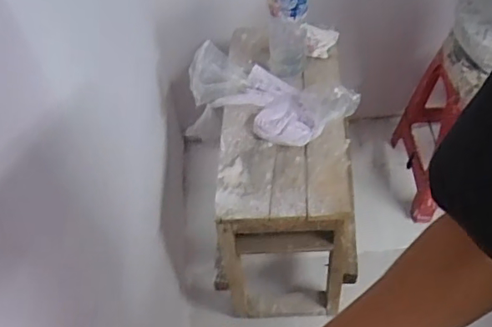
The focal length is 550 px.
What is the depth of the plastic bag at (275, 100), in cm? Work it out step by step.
Edge pixels: (194, 56), (354, 110)
Real size ≈ 36.8 cm
Apparent size = √((354 − 194)² + (110 − 56)²) = 169 px
Depth = focal length × real size / apparent size = 550 × 36.8 / 169 = 119.8 cm
